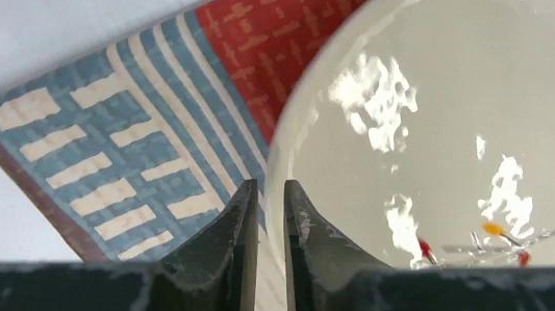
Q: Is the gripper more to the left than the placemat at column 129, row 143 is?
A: no
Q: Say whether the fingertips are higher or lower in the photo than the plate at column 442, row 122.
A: lower
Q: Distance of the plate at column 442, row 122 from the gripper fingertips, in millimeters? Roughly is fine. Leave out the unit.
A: 81
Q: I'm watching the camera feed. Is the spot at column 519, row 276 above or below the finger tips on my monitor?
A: below
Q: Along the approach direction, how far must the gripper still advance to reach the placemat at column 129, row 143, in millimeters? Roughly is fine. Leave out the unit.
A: 38
